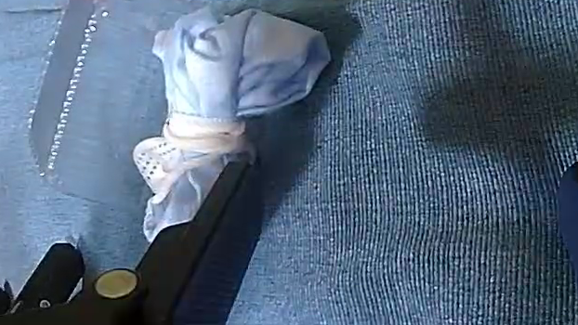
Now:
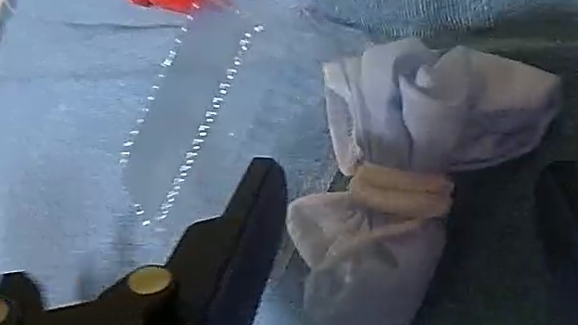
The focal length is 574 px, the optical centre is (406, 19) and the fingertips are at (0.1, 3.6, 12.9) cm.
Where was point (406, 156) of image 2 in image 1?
[196, 105]
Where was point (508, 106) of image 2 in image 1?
[276, 59]
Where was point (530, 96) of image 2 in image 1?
[293, 50]
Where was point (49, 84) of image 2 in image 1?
out of view
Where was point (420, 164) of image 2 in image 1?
[207, 111]
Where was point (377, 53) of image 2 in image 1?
[178, 20]
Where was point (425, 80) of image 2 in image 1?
[201, 41]
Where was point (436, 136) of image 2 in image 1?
[215, 87]
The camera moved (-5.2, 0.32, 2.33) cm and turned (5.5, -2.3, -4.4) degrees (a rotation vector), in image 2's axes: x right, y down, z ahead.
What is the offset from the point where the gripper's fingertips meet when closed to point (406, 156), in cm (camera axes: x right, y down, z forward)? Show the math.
In image 1: (196, 105)
Lens distortion: noticeable, but triangulation still works here
Corrected for the turn = (196, 105) rotated by (-5.5, 2.3, 4.4) degrees = (210, 145)
Disparity in x = 210 - 406 = -196 px
Pixels from centre = 210 - 406 = -196 px
Depth = (focal length × move right - pixels from centre × move ahead) / disparity = (574 × (-5.2) - (-196) × 2.33) / (-196) = (-2984.8 - (-456.68)) / (-196) = -2528.12 / (-196) = 12.9 cm
Right of the camera = (x - centre x) × depth / focal length = (406 - 406) × 12.9 / 574 = 0.0 cm
Down from the camera = (y - centre y) × depth / focal length = (156 - 19) × 12.9 / 574 = 3.1 cm
From the fingertips = (right, down, depth) - fingertips = (0.0, 3.1, 12.9) - (0.1, 3.6, 12.9) = (-0.1, -0.5, 0.0) cm
Is that point where the fingertips would close? yes
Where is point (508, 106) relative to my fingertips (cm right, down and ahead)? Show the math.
In image 1: (276, 59)
Lens distortion: small
Corrected for the turn = (276, 59) rotated by (-5.5, 2.3, 4.4) degrees = (294, 105)
Disparity in x = 294 - 508 = -214 px
Pixels from centre = 294 - 406 = -112 px
Depth = (focal length × move right - pixels from centre × move ahead) / disparity = (574 × (-5.2) - (-112) × 2.33) / (-214) = (-2984.8 - (-260.96)) / (-214) = -2723.84 / (-214) = 12.7 cm
Right of the camera = (x - centre x) × depth / focal length = (508 - 406) × 12.7 / 574 = 2.3 cm
Down from the camera = (y - centre y) × depth / focal length = (106 - 19) × 12.7 / 574 = 1.9 cm
From the fingertips = (right, down, depth) - fingertips = (2.3, 1.9, 12.7) - (0.1, 3.6, 12.9) = (2.2, -1.7, -0.2) cm
Is that point where the fingertips would close? maybe
